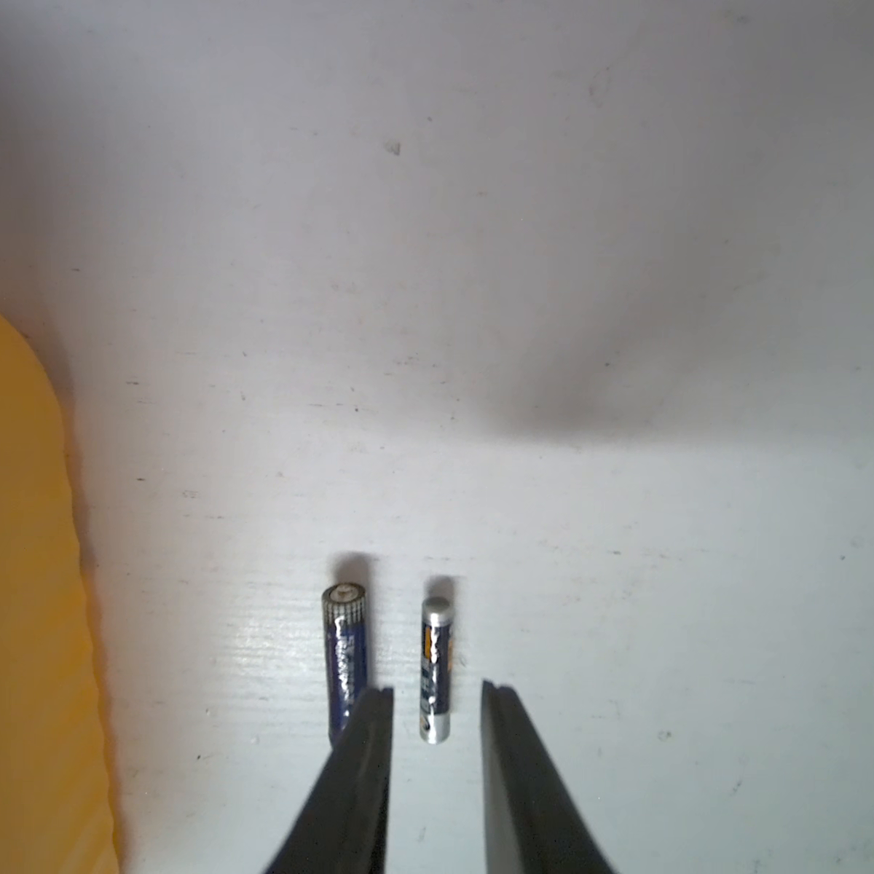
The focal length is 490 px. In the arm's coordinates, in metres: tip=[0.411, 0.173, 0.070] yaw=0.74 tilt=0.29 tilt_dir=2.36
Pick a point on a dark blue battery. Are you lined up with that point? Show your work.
Dark blue battery: at (345, 599)
Going straight down, the gripper lands at: (434, 578)
Error right in the picture ≈ -0.025 m
Error up in the picture ≈ -0.002 m
Picture right, in the arm's axes = (cos(yaw), sin(yaw)) = (cos(0.74), sin(0.74)) = (0.738, 0.674)
Picture up, in the arm's axes = (-sin(yaw), cos(yaw)) = (-0.674, 0.738)
Move = error right × picture right + error up × picture up = -0.025 × (0.738, 0.674) + (-0.002) × (-0.674, 0.738) = (-0.017, -0.018) m
New position = tip + move = (0.411, 0.173) + (-0.017, -0.018) = (0.394, 0.155) m
Length of the move = √((-0.017)² + (-0.018)²) = 0.025 m
Lined up (within 0.02 m)? 0.025 ≥ 0.02, so no
